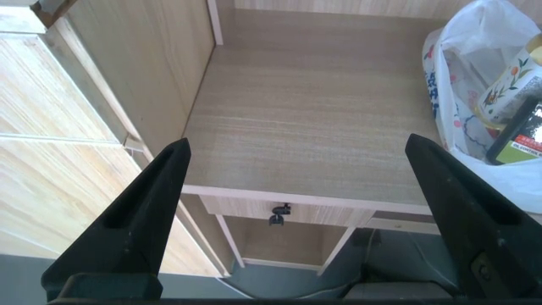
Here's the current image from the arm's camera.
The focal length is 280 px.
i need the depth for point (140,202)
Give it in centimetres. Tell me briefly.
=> From the lens, point (140,202) is about 9.4 cm away.
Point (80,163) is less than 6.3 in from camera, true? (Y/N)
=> N.
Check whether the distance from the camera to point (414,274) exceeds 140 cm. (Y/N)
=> N.
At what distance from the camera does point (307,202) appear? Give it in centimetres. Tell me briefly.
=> Point (307,202) appears at a camera distance of 38.5 cm.
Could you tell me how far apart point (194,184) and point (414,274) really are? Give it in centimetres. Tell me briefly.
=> The straight-line distance between point (194,184) and point (414,274) is 91.2 cm.
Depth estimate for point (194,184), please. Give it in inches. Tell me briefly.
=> The distance from the camera to point (194,184) is 15.1 in.
